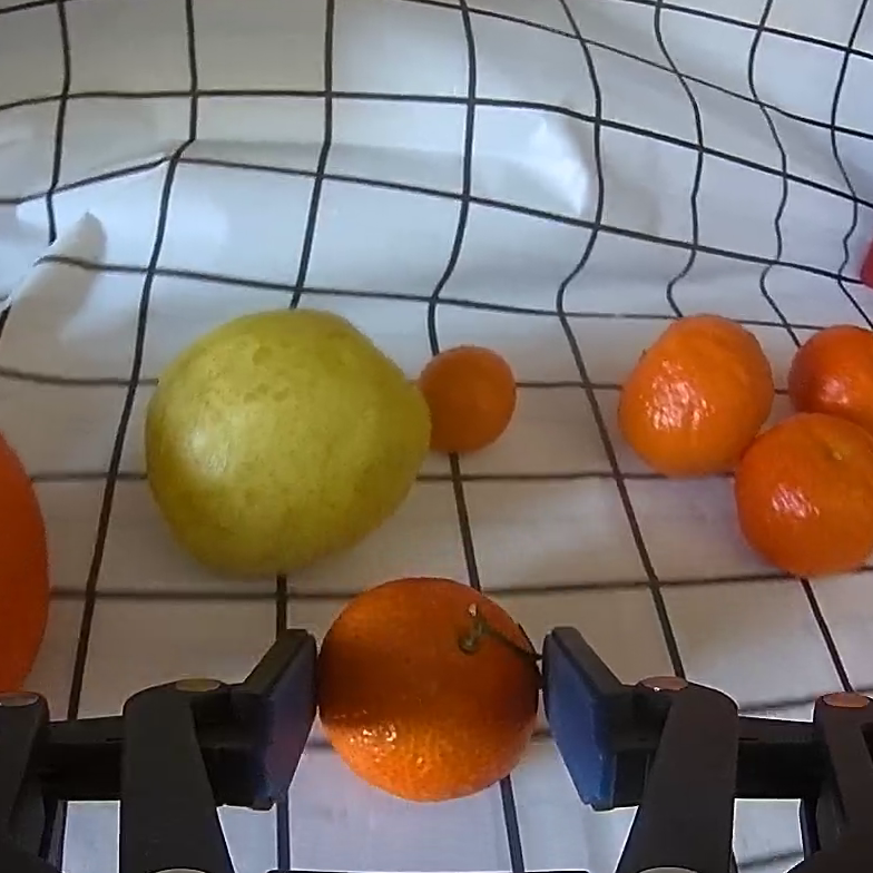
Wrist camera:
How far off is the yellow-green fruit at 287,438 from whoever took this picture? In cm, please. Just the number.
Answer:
17.1
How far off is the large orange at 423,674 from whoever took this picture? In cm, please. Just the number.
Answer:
13.6
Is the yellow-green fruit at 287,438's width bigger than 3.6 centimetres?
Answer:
yes
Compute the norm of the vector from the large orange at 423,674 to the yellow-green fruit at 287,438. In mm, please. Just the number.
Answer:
60
